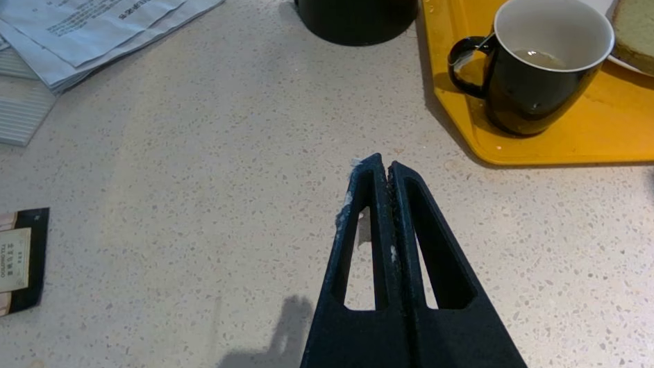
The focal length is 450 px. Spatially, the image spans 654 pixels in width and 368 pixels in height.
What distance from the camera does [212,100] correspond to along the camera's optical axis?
0.446m

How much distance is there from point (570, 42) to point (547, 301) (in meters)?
0.216

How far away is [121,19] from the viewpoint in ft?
1.660

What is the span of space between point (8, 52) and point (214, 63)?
0.726ft

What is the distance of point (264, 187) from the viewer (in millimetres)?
390

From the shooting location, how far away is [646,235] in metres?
0.348

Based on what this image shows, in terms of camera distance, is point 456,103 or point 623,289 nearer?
point 623,289

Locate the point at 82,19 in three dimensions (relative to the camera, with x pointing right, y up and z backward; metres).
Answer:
(-0.272, 0.183, -0.509)

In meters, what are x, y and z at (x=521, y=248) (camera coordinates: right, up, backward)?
(0.155, -0.051, -0.350)

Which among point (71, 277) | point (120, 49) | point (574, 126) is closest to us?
point (71, 277)

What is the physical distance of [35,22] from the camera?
508 mm

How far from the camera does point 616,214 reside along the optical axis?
0.360 metres

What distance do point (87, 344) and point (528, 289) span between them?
1.092 ft

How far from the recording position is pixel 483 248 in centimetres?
35.1

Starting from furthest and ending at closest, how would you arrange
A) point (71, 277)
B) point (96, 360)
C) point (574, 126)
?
point (574, 126) > point (71, 277) > point (96, 360)

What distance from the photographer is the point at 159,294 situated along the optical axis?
1.146 feet

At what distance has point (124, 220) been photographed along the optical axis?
0.382 metres

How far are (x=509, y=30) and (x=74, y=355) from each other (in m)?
0.425

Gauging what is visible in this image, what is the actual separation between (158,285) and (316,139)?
182 millimetres

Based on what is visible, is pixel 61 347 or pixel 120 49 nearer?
pixel 61 347

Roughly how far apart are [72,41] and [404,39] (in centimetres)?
35.2

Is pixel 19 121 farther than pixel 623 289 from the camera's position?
Yes

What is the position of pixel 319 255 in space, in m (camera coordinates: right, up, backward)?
(-0.006, -0.056, -0.356)
